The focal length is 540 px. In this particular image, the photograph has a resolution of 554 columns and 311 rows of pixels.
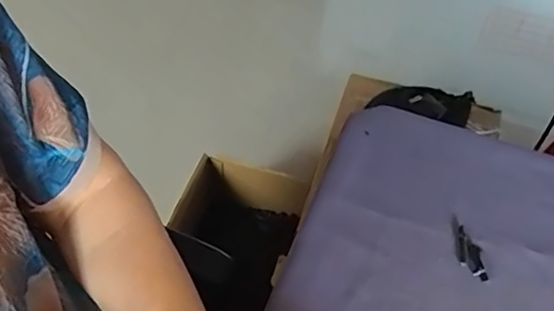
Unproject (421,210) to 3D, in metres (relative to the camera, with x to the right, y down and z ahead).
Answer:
(0.126, 0.048, 0.473)

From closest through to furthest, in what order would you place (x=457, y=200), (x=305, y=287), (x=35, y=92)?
(x=35, y=92)
(x=305, y=287)
(x=457, y=200)

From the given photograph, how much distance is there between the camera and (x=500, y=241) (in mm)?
457

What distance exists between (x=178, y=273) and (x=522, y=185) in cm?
32.1

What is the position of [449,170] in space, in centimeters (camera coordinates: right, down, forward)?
(16.0, 1.4, 50.4)

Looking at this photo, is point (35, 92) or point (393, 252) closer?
point (35, 92)

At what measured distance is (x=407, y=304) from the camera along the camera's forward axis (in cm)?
41.3

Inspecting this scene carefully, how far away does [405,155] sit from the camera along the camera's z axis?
0.517m

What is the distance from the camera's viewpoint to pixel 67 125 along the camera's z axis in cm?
31.9

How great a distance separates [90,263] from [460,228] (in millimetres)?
298

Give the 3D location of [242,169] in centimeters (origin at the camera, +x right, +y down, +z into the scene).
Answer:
(-6.2, 2.5, 97.4)

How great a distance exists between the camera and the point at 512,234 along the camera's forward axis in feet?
1.511

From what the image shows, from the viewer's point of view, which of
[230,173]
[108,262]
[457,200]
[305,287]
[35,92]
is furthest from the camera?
[230,173]

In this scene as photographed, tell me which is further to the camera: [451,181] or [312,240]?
[451,181]

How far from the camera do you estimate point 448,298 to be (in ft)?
1.371

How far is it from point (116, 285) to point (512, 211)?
0.335m

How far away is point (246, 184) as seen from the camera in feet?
3.269

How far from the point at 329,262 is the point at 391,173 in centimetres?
11.9

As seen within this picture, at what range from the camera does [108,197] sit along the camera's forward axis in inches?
14.37

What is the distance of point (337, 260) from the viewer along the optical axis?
435mm

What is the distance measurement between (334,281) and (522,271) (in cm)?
15.7

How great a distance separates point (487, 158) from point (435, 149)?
0.049 meters

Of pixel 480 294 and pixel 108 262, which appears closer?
pixel 108 262
